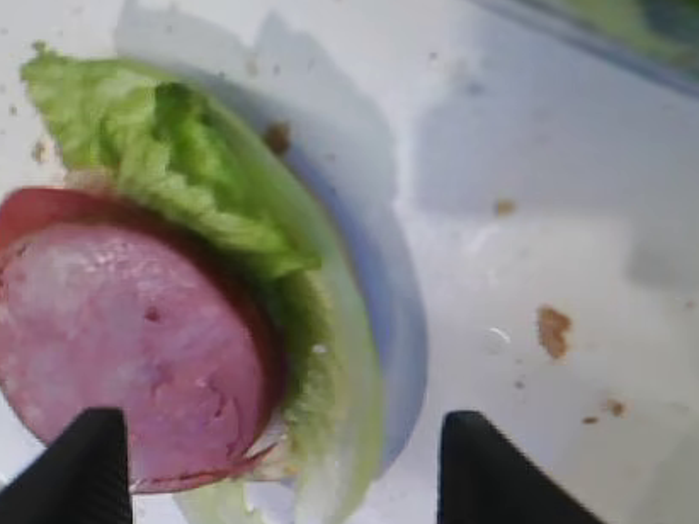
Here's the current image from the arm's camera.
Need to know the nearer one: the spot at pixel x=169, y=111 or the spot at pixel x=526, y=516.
spot at pixel x=526, y=516

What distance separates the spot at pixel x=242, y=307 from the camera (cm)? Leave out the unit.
16.8

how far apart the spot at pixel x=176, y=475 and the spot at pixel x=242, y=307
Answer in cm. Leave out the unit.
4.5

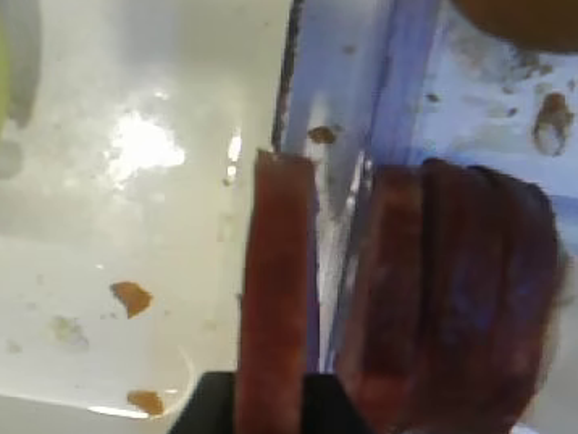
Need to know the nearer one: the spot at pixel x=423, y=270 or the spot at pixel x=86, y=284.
spot at pixel x=423, y=270

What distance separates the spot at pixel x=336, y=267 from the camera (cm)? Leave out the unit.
20.8

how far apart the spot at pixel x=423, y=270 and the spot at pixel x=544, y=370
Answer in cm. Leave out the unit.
3.3

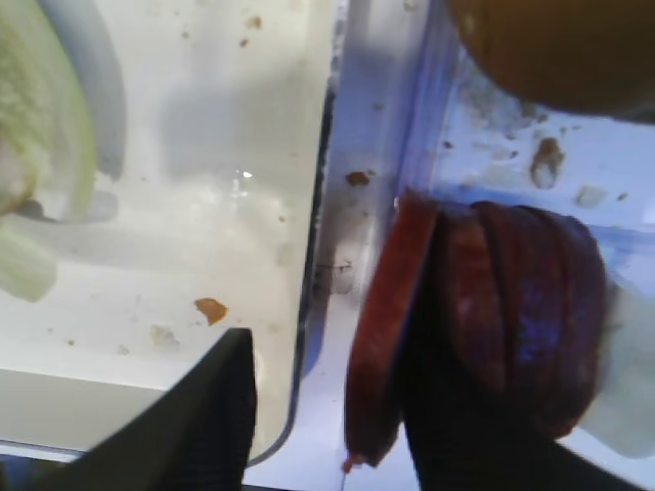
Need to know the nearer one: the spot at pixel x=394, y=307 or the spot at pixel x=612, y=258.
spot at pixel x=394, y=307

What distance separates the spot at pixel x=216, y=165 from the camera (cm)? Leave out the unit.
15.1

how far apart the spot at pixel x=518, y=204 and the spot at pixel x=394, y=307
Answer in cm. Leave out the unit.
7.2

